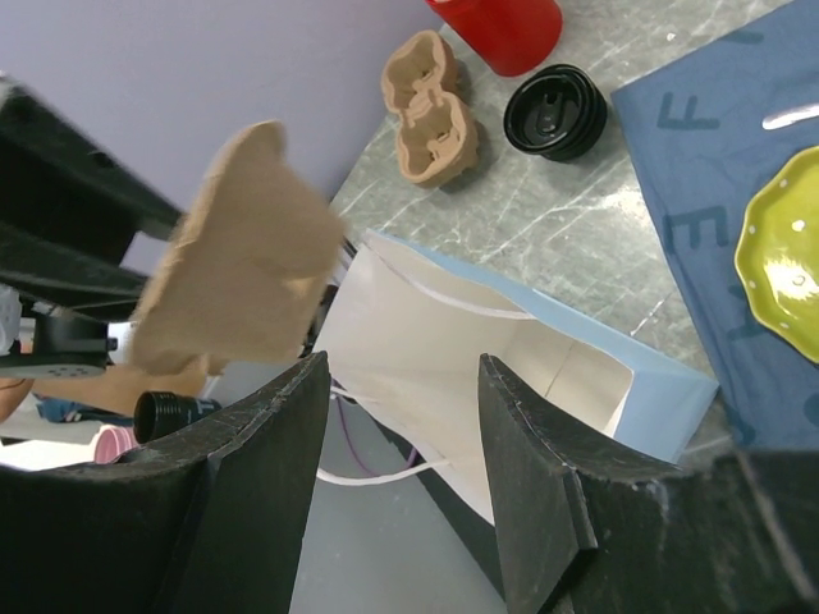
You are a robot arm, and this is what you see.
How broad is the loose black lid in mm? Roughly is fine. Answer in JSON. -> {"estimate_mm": 95}
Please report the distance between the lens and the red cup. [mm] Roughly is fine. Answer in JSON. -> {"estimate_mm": 562}
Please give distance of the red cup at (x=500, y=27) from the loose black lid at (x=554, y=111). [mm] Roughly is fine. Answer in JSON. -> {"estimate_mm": 127}
